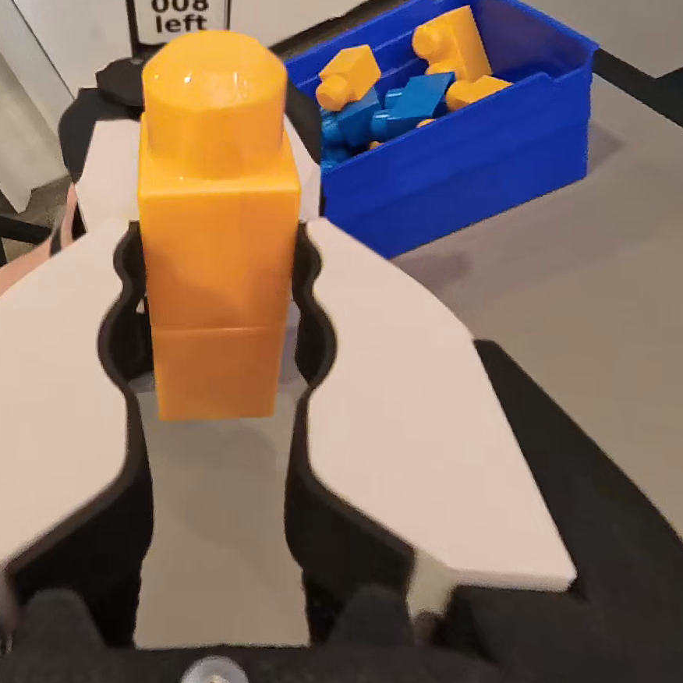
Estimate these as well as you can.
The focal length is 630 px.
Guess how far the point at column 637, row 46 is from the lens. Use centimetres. 57.1
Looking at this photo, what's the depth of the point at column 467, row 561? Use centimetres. 7.2
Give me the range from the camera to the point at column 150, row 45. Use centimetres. 25.2
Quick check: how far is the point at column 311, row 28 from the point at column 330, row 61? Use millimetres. 2553
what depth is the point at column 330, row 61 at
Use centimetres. 53.8
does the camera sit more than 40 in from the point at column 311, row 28 Yep.
